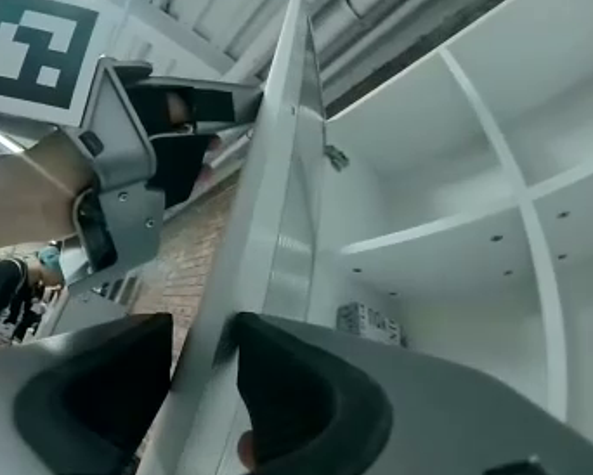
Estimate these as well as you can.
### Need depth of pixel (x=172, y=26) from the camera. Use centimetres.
Pixel (x=172, y=26) sits about 102.8 cm away.

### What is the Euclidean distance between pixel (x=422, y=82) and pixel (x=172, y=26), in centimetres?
My estimate is 136.6 cm.

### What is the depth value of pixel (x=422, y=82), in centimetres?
Pixel (x=422, y=82) sits about 44.0 cm away.

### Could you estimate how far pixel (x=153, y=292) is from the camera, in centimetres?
Estimated at 178.7 cm.

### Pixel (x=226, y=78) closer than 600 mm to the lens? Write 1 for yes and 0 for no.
0

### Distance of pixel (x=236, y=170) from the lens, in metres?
Estimated at 1.704 m.

